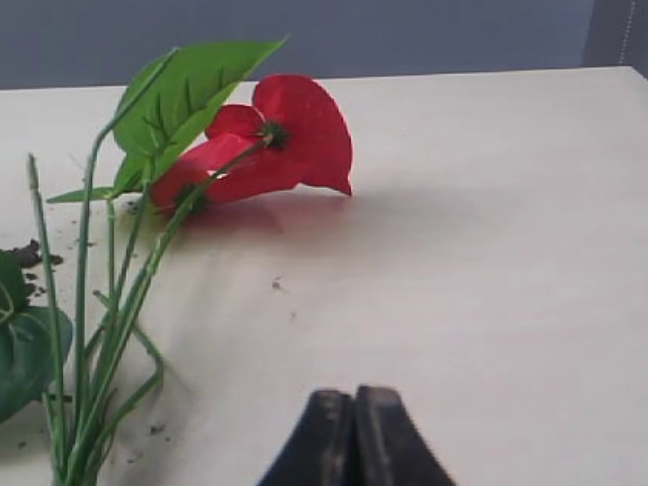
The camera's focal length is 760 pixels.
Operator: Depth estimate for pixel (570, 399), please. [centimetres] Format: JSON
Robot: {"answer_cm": 36.7}
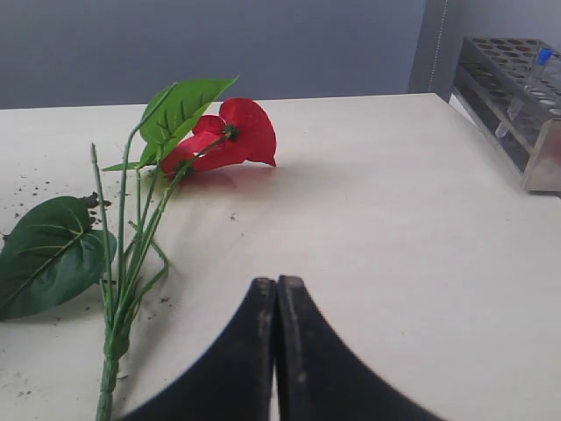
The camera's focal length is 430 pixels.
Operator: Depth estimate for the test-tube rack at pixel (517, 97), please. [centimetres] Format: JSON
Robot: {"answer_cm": 49.6}
